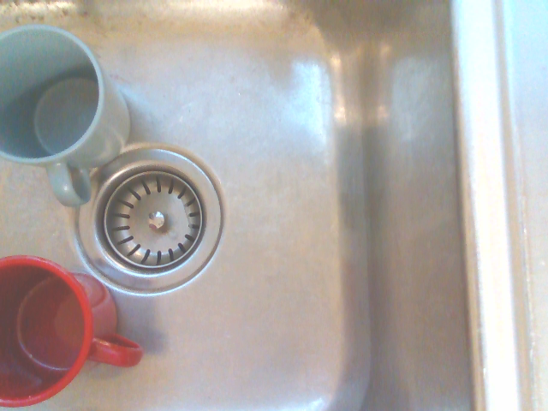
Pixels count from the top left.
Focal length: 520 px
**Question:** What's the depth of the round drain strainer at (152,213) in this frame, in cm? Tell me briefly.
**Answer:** From the viewpoint of this photo, the round drain strainer at (152,213) is 41.6 cm away.

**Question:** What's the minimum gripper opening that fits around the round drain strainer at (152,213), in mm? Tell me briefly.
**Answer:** Measured across, the round drain strainer at (152,213) comes to 77 mm.

